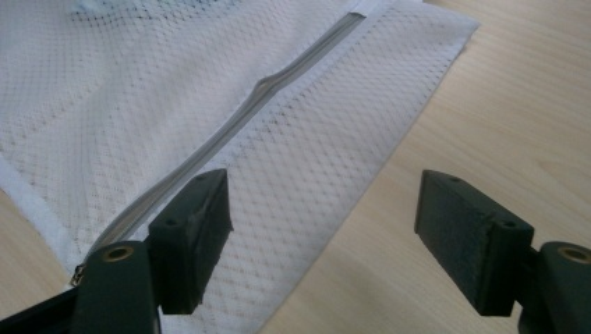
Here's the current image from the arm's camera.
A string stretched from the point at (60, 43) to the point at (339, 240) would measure two hundred sixty-one millimetres.
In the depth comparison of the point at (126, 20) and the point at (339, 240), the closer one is the point at (339, 240).
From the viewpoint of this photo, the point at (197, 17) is two hundred thirty-five millimetres away.
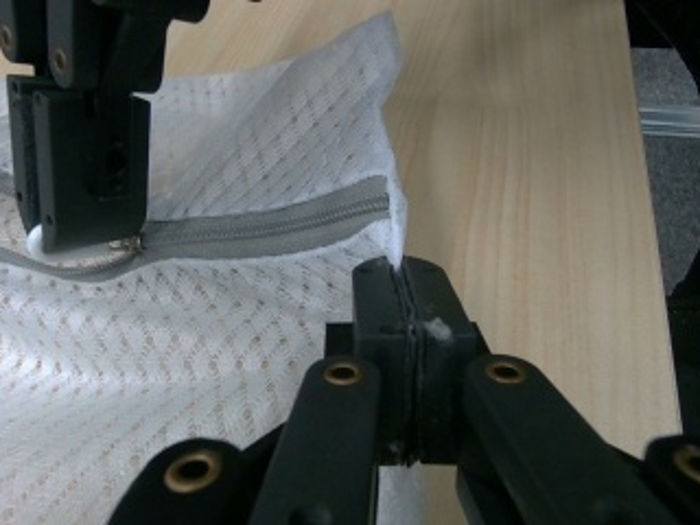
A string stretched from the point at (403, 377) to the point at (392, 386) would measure two millimetres.
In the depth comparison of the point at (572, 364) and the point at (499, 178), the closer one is the point at (572, 364).
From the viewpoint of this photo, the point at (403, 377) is seventy-five millimetres away.
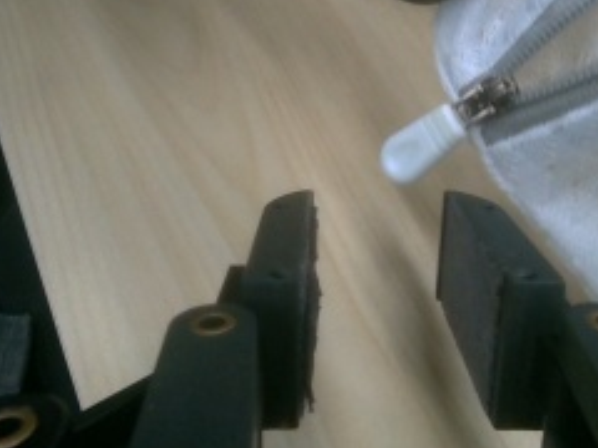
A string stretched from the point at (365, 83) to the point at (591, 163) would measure sixty-three millimetres.
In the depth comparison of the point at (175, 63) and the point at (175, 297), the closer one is the point at (175, 297).
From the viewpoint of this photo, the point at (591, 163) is one hundred twenty-six millimetres away.
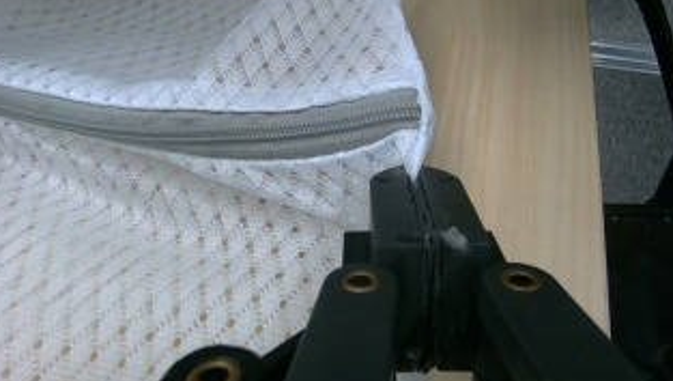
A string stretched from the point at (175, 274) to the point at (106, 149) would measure fifty-nine millimetres.
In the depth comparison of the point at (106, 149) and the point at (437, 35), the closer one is the point at (106, 149).
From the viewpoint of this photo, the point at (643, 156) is eight hundred sixty-three millimetres away.
